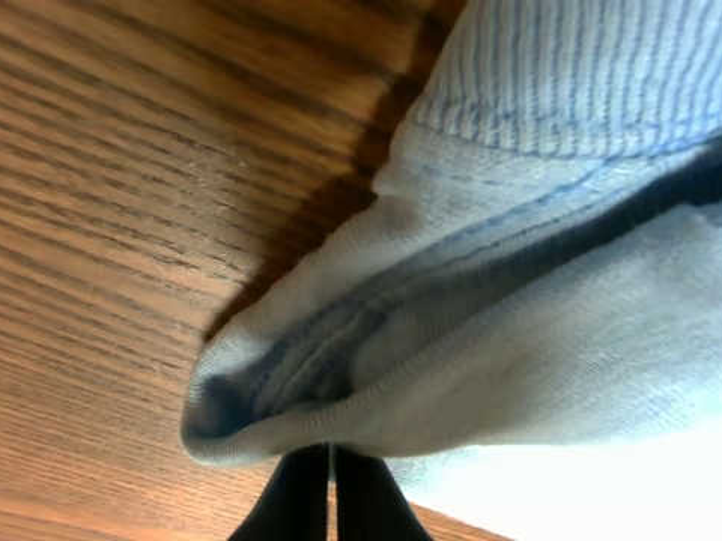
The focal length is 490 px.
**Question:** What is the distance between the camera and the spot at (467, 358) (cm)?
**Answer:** 7.8

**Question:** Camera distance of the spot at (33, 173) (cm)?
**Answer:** 6.4

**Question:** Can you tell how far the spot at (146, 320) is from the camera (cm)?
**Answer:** 8.1

